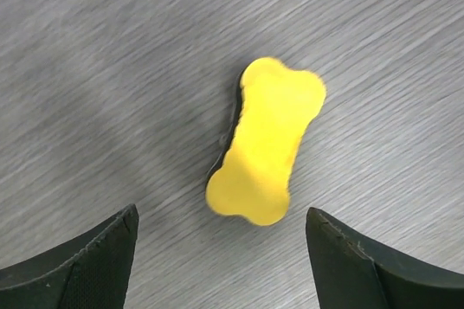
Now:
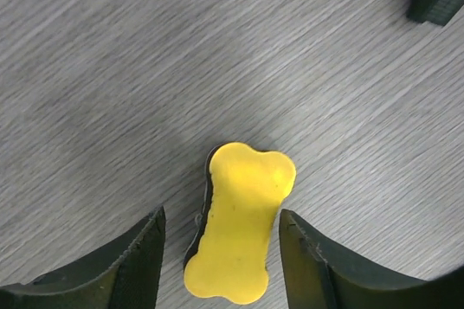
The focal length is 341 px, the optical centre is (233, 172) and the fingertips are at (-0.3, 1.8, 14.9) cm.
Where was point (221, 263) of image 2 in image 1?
[244, 181]
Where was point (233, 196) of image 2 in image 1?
[262, 113]
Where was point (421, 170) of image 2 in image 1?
[444, 114]
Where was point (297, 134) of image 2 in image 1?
[326, 64]
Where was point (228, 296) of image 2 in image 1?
[248, 215]
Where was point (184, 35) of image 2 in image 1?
out of view
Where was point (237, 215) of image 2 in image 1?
[264, 132]
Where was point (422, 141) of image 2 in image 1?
[448, 84]
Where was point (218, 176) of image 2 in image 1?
[249, 90]
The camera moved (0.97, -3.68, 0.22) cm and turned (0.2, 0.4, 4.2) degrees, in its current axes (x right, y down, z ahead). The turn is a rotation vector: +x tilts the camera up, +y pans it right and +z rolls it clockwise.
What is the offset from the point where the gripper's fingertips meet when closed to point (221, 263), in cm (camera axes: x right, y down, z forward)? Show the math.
Same point in image 1: (244, 181)
Lens distortion: small
Without the rotation = (244, 181) rotated by (-0.2, -0.4, -4.2) degrees = (242, 181)
Parallax in y = 181 - 263 = -82 px
Pixels from centre = 181 - 172 = 9 px
Depth = (focal length · move down - pixels from centre · move ahead) / parallax = (341 · (-3.68) - 9 · 0.22) / (-82) = (-1254.88 - 1.98) / (-82) = -1256.86 / (-82) = 15.3 cm
Right of the camera = (x - centre x) · depth / focal length = (221 - 233) · 15.3 / 341 = -0.5 cm
Down from the camera = (y - centre y) · depth / focal length = (263 - 172) · 15.3 / 341 = 4.1 cm
Offset = (right, down, depth) - fingertips = (-0.5, 4.1, 15.3) - (-0.3, 1.8, 14.9) = (-0.2, 2.3, 0.4) cm
Is that point where the fingertips would close? maybe
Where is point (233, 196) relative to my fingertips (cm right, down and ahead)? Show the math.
Same point in image 1: (262, 113)
Lens distortion: small
Without the rotation = (262, 113) rotated by (-0.2, -0.4, -4.2) degrees = (255, 112)
Parallax in y = 112 - 196 = -84 px
Pixels from centre = 112 - 172 = -60 px
Depth = (focal length · move down - pixels from centre · move ahead) / parallax = (341 · (-3.68) - (-60) · 0.22) / (-84) = (-1254.88 - (-13.2)) / (-84) = -1241.68 / (-84) = 14.8 cm
Right of the camera = (x - centre x) · depth / focal length = (233 - 233) · 14.8 / 341 = 0.0 cm
Down from the camera = (y - centre y) · depth / focal length = (196 - 172) · 14.8 / 341 = 1.0 cm
Offset = (right, down, depth) - fingertips = (0.0, 1.0, 14.8) - (-0.3, 1.8, 14.9) = (0.3, -0.8, -0.1) cm
Is that point where the fingertips would close? yes
